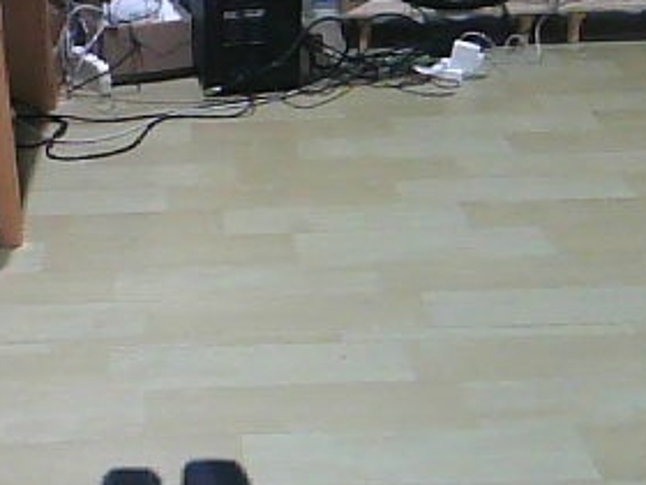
What depth does the camera see the spot at pixel column 86, row 172 at? Roughly is fine.
=> Around 2.5 m.
what is distance between the spot at pixel column 529, row 472 and the spot at pixel column 86, row 172
Roughly is fine.
=> About 1.3 m.
What's the straight distance from the spot at pixel column 506, row 407 over to the spot at pixel column 414, row 220? Roughly is fine.
=> Around 0.7 m, point to point.
Identify the one closer to the camera: the spot at pixel column 414, row 220 or the spot at pixel column 529, row 472.
=> Pretty sure it's the spot at pixel column 529, row 472.
depth from camera for the spot at pixel column 280, row 98
Roughly is fine.
=> About 3.0 m from the camera.
